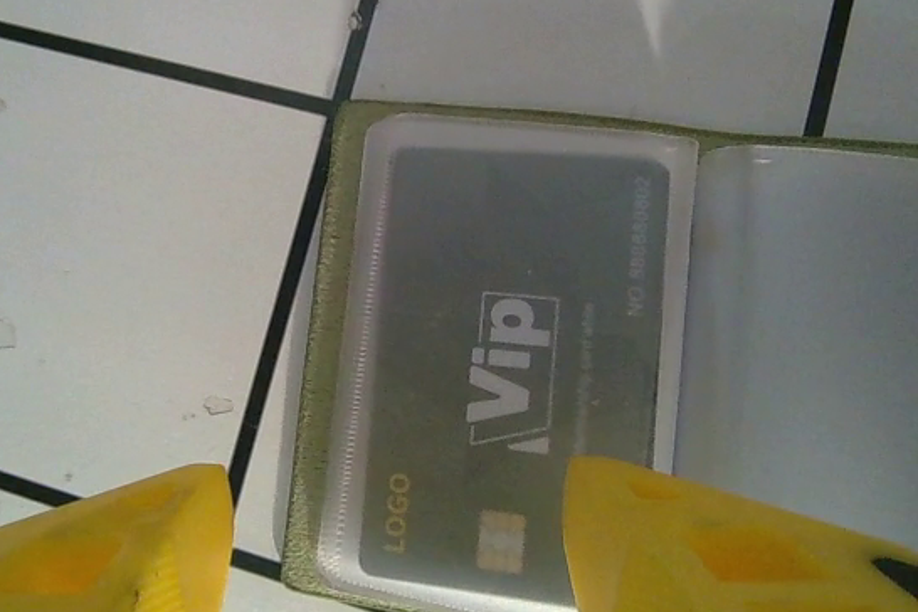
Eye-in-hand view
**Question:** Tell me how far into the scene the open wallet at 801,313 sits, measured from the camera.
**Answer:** 132 mm

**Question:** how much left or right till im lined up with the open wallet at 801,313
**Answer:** Right by 82 mm

